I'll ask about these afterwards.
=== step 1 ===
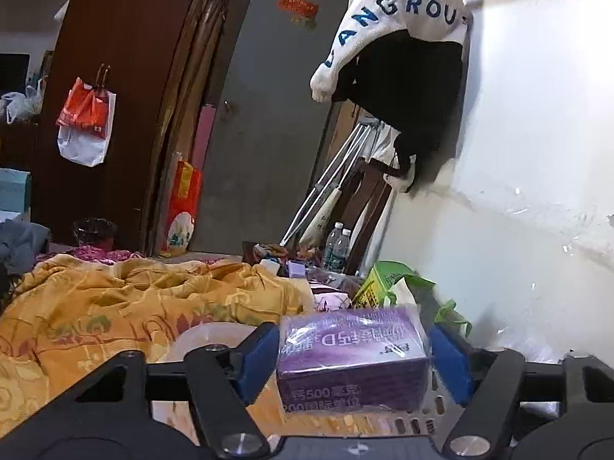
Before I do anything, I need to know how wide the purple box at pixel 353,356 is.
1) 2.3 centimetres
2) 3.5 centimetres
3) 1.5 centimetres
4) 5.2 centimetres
4
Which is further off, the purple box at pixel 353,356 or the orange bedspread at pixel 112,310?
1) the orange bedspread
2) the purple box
1
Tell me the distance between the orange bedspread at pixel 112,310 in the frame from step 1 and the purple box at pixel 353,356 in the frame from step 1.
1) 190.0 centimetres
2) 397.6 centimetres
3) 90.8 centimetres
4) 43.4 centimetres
3
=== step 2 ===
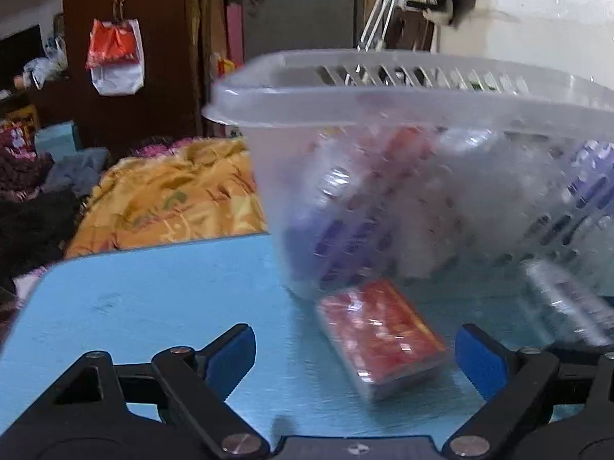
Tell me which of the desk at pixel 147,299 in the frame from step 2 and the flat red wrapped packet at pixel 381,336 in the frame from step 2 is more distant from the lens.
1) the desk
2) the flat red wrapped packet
1
